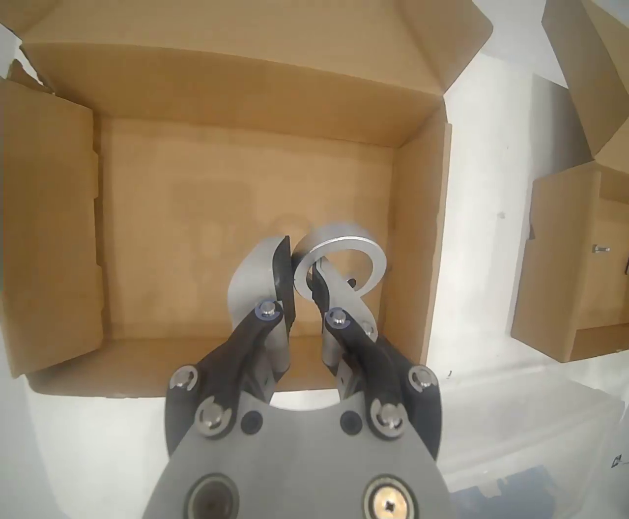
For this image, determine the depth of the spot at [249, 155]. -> ~22.2 cm.
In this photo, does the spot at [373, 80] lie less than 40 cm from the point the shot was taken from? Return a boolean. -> True
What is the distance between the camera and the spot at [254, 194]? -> ~22.7 cm.
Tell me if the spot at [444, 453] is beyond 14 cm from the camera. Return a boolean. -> True
